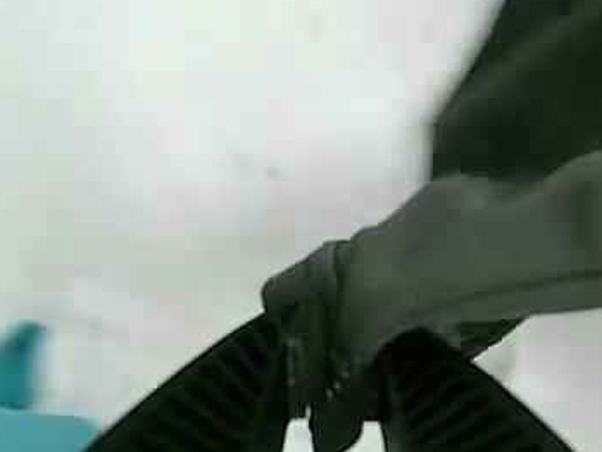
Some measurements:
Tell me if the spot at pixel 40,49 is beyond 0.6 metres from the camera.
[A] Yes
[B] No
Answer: [B]
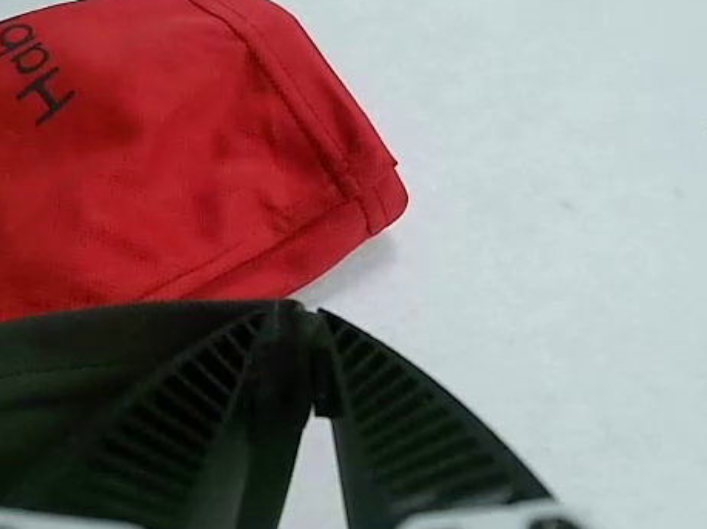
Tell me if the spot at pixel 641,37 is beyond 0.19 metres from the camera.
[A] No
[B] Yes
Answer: [B]
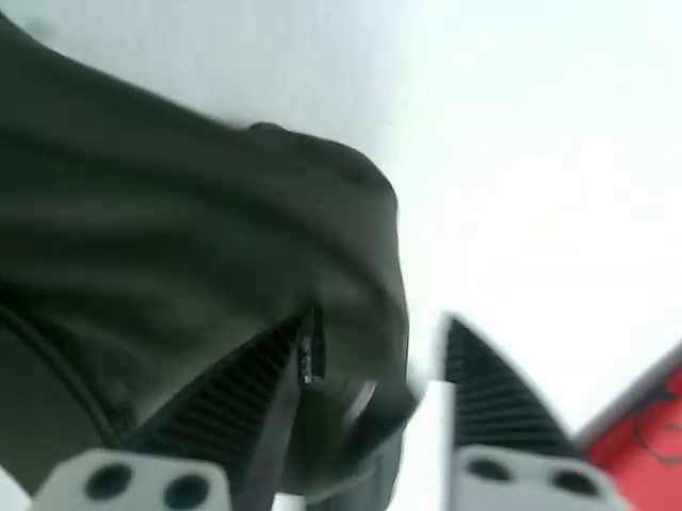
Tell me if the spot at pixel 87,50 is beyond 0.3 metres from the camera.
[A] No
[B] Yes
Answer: [A]
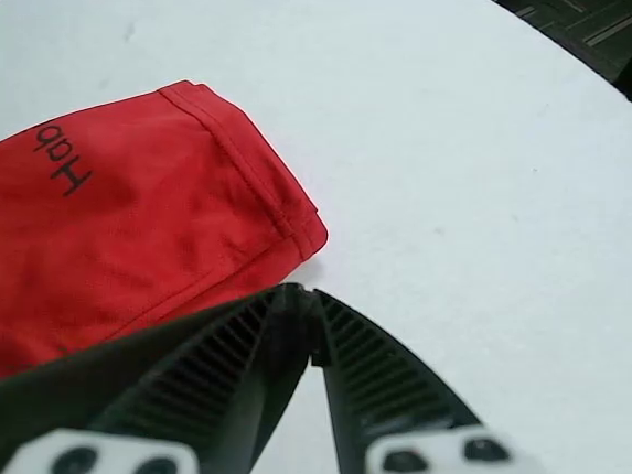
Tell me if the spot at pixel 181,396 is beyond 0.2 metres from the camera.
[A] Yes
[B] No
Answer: [B]
